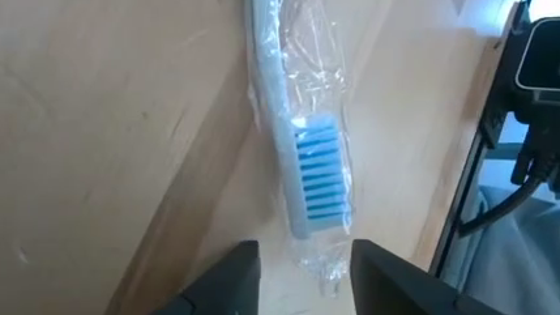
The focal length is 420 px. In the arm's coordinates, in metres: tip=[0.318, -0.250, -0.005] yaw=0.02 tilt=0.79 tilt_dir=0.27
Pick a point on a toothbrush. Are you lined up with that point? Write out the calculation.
Toothbrush: pixel (307, 133)
Where the gripper would land, going straight down: (301, 254)
Error right in the picture ≈ -0.005 m
Error up in the picture ≈ 0.032 m
Picture right, in the arm's axes = (cos(yaw), sin(yaw)) = (cos(0.02), sin(0.02)) = (1.000, 0.020)
Picture up, in the arm's axes = (-sin(yaw), cos(yaw)) = (-0.020, 1.000)
Move = error right × picture right + error up × picture up = -0.005 × (1.000, 0.020) + 0.032 × (-0.020, 1.000) = (-0.006, 0.032) m
Target = tip + move = (0.318, -0.250) + (-0.006, 0.032) = (0.312, -0.218) m
Length of the move = √((-0.006)² + 0.032²) = 0.033 m
Lined up (within 0.02 m)? 0.033 ≥ 0.02, so no
